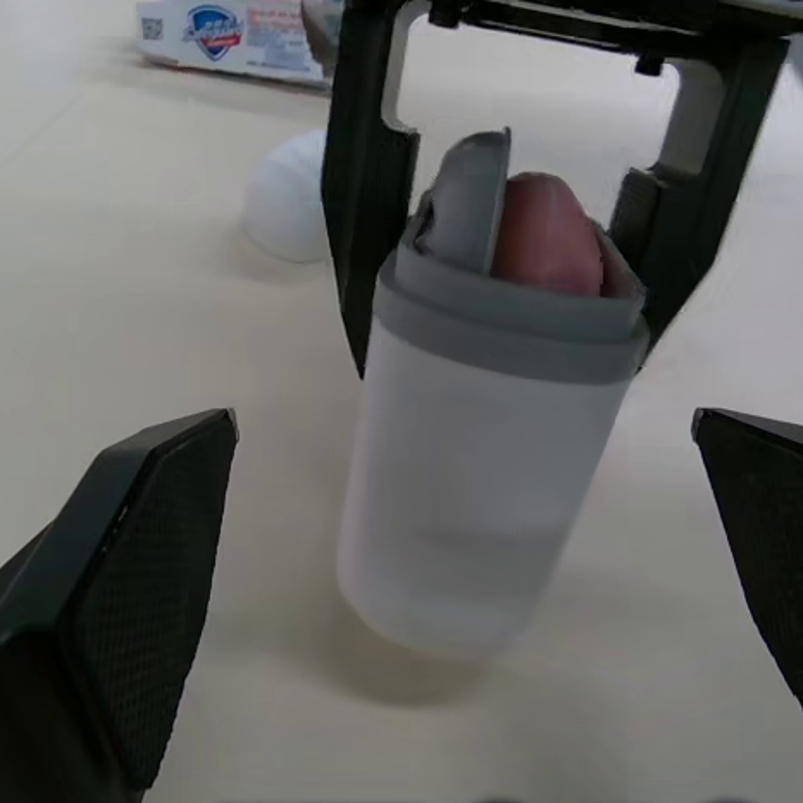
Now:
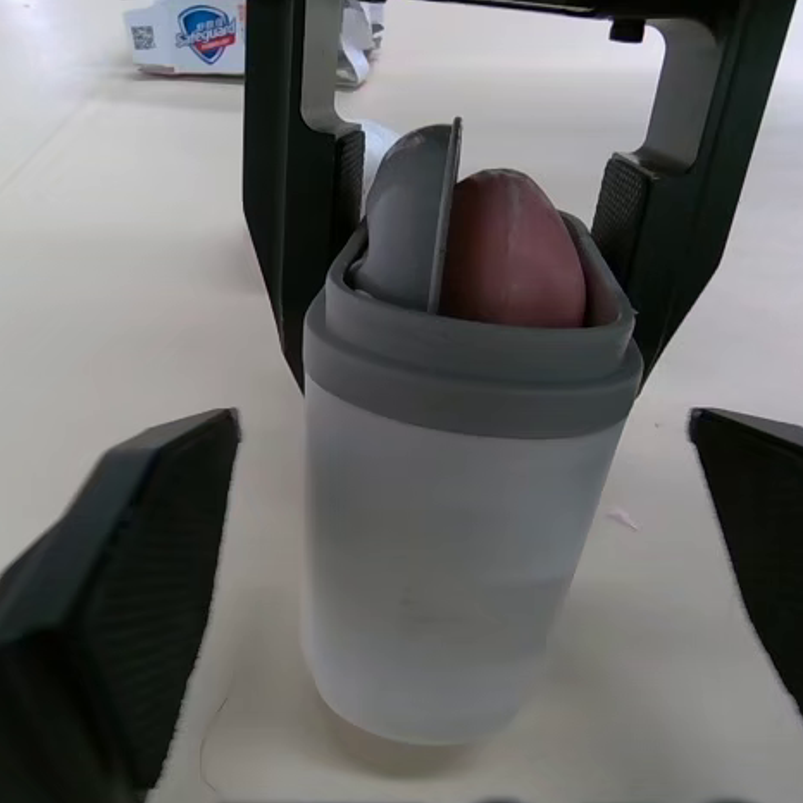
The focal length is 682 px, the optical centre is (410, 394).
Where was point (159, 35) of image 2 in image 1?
[167, 28]
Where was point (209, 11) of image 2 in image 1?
[218, 11]
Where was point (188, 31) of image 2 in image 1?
[196, 28]
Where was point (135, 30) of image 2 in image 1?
[145, 21]
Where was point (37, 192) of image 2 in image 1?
[38, 166]
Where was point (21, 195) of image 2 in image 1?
[22, 168]
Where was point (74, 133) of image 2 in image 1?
[77, 113]
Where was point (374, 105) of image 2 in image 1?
hidden
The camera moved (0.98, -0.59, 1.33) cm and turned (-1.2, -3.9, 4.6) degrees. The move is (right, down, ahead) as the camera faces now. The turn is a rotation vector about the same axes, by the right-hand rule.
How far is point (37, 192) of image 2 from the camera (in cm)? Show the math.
In image 1: (38, 166)
Lens distortion: small
Without the rotation = (38, 166) rotated by (1.2, 3.9, -4.6) degrees = (77, 186)
Parallax in x = 77 − 37 = 40 px
Pixels from centre = 77 − 410 = -333 px
Depth = (focal length × move right − pixels from centre × move ahead) / parallax = (682 × 0.98 − (-333) × 1.33) / 40 = (668.36 − (-442.89)) / 40 = 1111.25 / 40 = 27.8 cm
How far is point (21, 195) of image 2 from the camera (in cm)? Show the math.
In image 1: (22, 168)
Lens distortion: small
Without the rotation = (22, 168) rotated by (1.2, 3.9, -4.6) degrees = (62, 190)
Parallax in x = 62 − 21 = 41 px
Pixels from centre = 62 − 410 = -348 px
Depth = (focal length × move right − pixels from centre × move ahead) / parallax = (682 × 0.98 − (-348) × 1.33) / 41 = (668.36 − (-462.84)) / 41 = 1131.2 / 41 = 27.6 cm
